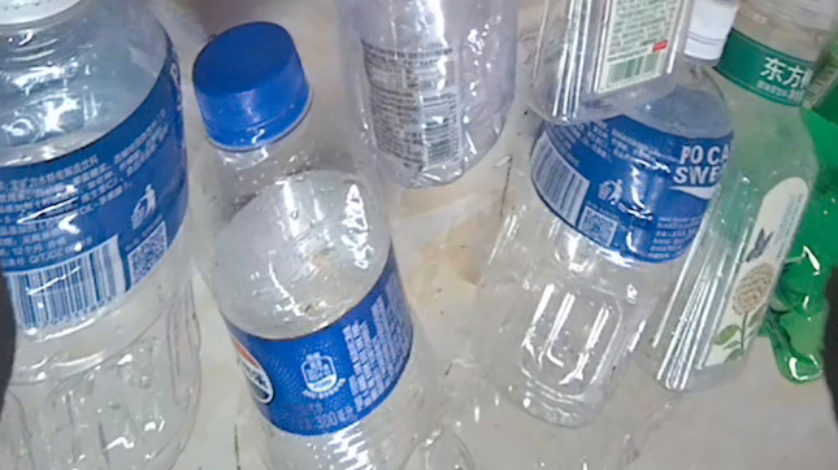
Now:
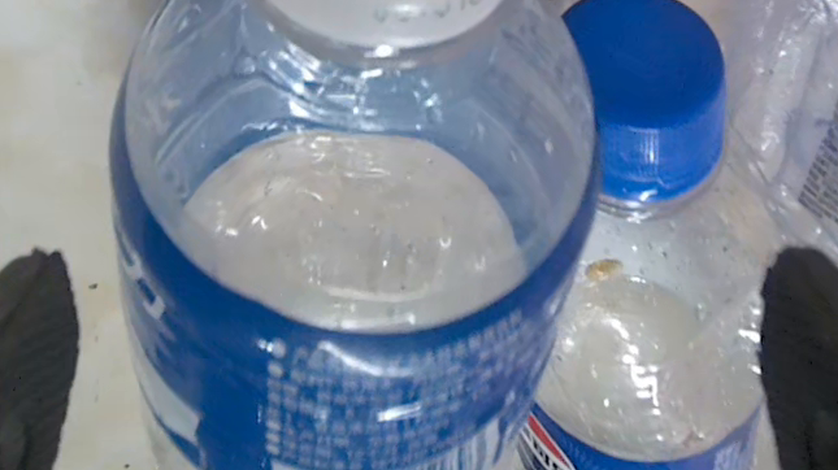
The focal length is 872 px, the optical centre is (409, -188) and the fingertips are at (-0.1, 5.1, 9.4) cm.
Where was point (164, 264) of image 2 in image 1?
out of view
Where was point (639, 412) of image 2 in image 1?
[274, 295]
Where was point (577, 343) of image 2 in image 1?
[226, 248]
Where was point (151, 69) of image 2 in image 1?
out of view
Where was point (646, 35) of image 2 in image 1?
[254, 45]
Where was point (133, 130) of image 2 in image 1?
out of view
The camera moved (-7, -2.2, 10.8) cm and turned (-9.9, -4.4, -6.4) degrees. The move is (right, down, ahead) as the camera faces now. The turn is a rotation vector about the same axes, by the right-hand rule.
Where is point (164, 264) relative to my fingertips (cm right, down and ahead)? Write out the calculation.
In image 1: out of view, so can't triangulate
Depth ~ 9.5 cm
Right of the camera ~ -2.7 cm
Down from the camera ~ 4.6 cm
From the fingertips = (right, down, depth) - fingertips = (-2.7, 4.6, 9.5) - (-0.1, 5.1, 9.4) = (-2.6, -0.5, 0.1) cm
Would closing now pinch that exact spot? maybe
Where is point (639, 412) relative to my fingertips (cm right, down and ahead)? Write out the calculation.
In image 1: (274, 295)
Lens distortion: small
Without the rotation = (274, 295) rotated by (9.9, 4.4, 6.4) degrees = (309, 98)
Parallax in x = 309 - 639 = -330 px
Pixels from centre = 309 - 409 = -100 px
Depth = (focal length * move right - pixels from centre * move ahead) / parallax = (872 * (-7) - (-100) * 10.8) / (-330) = (-6104 - (-1080)) / (-330) = -5024 / (-330) = 15.2 cm
Right of the camera ~ 4.0 cm
Down from the camera ~ 9.8 cm
From the fingertips = (right, down, depth) - fingertips = (4.0, 9.8, 15.2) - (-0.1, 5.1, 9.4) = (4.1, 4.7, 5.8) cm
Would closing now pinch that exact spot? no
